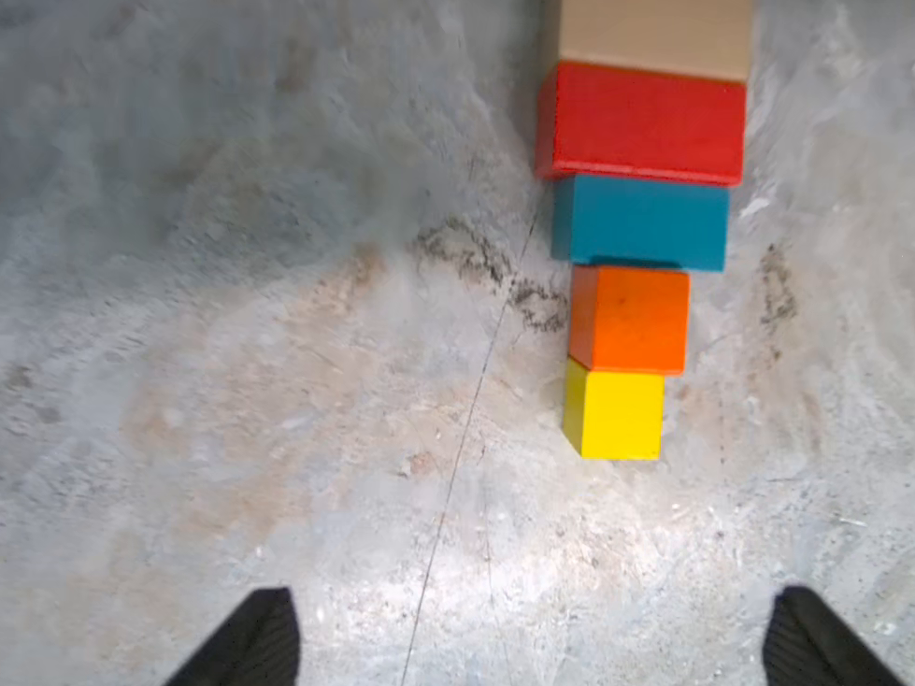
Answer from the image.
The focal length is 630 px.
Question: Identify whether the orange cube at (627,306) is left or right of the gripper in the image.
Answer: Right.

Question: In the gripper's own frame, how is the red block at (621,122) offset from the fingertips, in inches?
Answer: Right by 1.1 inches; up by 1.5 inches; forward by 4.6 inches.

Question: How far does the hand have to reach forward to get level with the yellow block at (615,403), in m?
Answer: Around 0.088 metres.

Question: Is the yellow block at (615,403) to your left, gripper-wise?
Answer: No.

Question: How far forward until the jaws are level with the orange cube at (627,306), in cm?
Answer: Around 9.7 centimetres.

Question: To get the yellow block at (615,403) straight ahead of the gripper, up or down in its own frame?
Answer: Down.

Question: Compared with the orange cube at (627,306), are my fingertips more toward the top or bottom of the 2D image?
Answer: Bottom.

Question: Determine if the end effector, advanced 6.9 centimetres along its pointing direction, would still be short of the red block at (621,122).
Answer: Yes.

